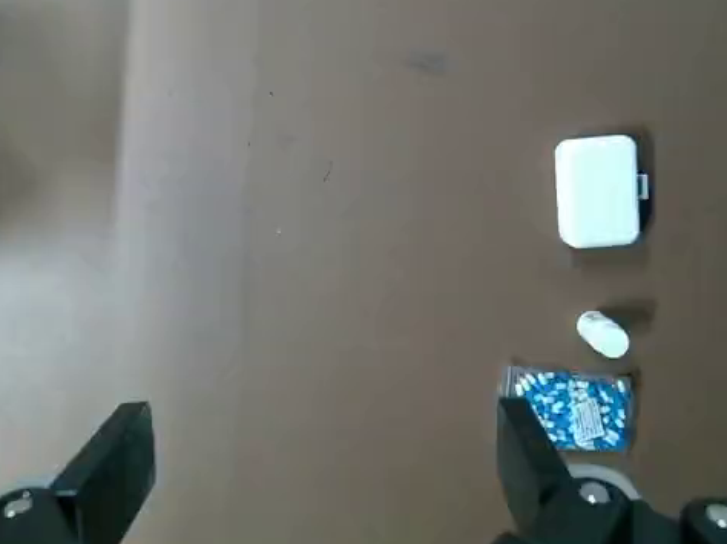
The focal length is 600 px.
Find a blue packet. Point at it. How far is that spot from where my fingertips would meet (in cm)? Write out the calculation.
Where the fingertips would meet: pixel (329, 405), depth ≈ 15.6 cm
Blue packet: pixel (583, 409), depth ≈ 62.4 cm
Forward = object depth - fingertip depth = 62.4 - 15.6 = 46.8 cm
Right of the fingertips ≈ 24.2 cm
Down from the fingertips ≈ 17.0 cm
Distance = √(forward² + right² + down²) = √(46.8² + 24.2² + 17.0²) = 55.4 cm
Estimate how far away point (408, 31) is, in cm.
59.6
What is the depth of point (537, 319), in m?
0.624
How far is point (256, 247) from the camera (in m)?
0.616
